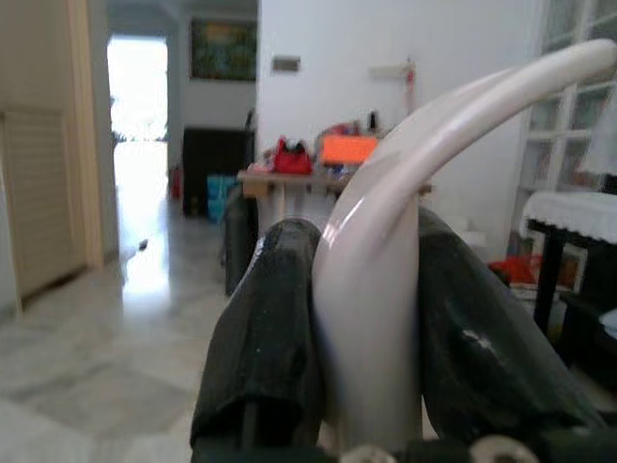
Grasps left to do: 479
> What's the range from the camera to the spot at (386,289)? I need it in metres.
0.06
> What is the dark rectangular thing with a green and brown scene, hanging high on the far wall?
A framed picture
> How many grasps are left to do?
479 grasps
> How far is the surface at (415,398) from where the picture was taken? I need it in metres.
0.07
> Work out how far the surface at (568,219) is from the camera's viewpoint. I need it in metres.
1.24
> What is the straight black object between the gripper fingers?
It's pale and curved, not straight and black.
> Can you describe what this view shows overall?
Two black gripper fingers are around a pale, glossy, curved object in the foreground. Behind it is a home interior with a shiny stone-like floor, white walls and a table piled with colourful items. A bright opening is at the end of a passage on the left, and a glass-fronted cabinet stands on the right.
